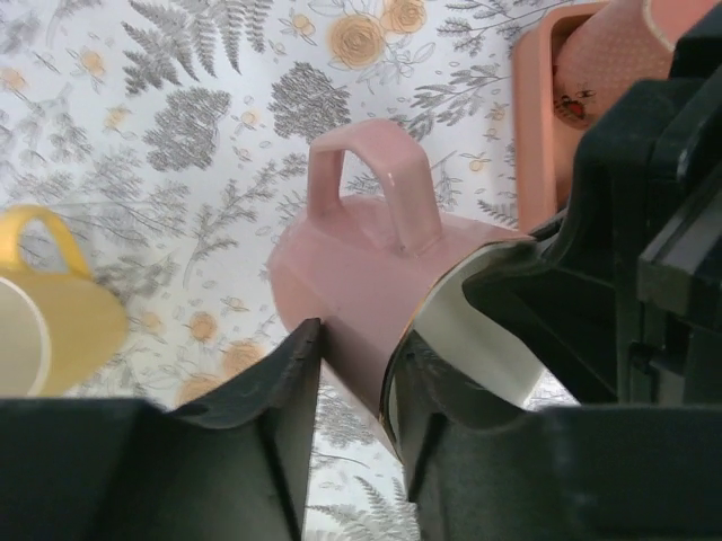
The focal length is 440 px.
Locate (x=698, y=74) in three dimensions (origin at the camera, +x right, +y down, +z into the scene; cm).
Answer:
(6.4, -3.8, 8.3)

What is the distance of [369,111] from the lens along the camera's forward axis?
0.323m

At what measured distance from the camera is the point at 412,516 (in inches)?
3.42

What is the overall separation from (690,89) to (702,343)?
0.041m

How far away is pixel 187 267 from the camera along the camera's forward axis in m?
0.320

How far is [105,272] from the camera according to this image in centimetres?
31.8

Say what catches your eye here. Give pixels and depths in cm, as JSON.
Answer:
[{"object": "table", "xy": [170, 113], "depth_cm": 31.9}, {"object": "pink mug", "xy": [361, 272], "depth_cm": 13.5}]

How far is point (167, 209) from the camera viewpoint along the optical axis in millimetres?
319

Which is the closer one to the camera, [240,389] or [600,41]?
[240,389]

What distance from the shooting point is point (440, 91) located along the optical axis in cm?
32.4

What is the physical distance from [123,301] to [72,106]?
14.7 cm

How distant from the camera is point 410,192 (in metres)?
0.116

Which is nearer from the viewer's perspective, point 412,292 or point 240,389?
point 240,389

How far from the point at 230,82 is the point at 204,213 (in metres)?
0.098

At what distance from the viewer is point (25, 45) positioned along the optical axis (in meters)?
0.316

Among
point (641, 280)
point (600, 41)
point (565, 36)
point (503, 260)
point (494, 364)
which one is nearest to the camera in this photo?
point (641, 280)

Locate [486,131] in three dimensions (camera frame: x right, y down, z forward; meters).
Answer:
(0.092, -0.106, 0.325)

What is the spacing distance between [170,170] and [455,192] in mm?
209
